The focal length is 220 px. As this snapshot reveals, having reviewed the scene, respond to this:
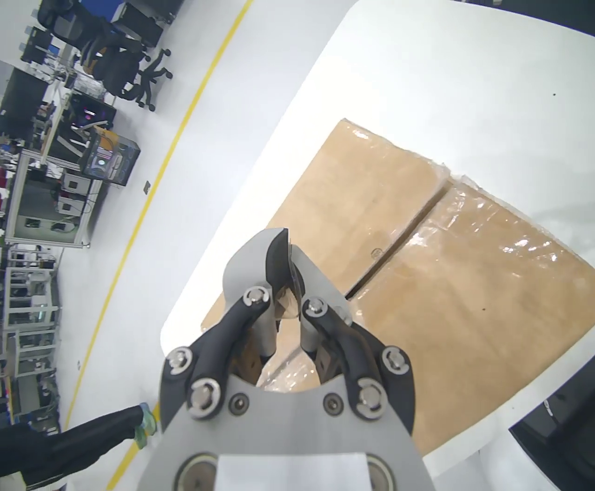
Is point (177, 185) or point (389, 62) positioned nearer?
point (389, 62)

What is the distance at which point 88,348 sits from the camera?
263.7 centimetres

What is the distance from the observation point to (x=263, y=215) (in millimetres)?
478

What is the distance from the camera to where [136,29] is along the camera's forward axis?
2327 millimetres

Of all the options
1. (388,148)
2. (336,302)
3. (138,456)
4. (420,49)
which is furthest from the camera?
(138,456)

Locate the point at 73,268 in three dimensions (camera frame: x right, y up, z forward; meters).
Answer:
(-3.352, -0.333, 3.278)

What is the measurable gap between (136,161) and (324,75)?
2641 millimetres

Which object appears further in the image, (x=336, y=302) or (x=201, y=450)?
(x=336, y=302)

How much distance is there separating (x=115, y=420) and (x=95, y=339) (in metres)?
1.376

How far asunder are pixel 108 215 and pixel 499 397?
135.20 inches

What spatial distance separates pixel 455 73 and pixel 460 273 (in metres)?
0.338

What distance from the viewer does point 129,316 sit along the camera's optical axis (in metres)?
2.056

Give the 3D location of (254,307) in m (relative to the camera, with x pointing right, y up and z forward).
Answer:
(-0.014, -0.023, 0.087)

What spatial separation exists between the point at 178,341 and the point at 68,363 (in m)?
4.256

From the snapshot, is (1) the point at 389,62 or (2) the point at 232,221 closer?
(1) the point at 389,62

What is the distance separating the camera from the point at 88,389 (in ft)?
8.385

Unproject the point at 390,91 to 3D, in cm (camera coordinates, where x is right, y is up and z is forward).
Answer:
(16.7, 25.8, 35.6)

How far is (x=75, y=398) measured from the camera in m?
2.868

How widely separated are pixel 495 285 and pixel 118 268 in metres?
2.893

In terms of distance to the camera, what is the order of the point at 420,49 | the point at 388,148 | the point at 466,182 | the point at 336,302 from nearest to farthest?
the point at 336,302, the point at 466,182, the point at 388,148, the point at 420,49

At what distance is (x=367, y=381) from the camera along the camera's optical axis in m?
0.064

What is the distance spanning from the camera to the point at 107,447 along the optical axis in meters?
1.461

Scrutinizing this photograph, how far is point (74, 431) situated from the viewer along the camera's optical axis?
1355 mm
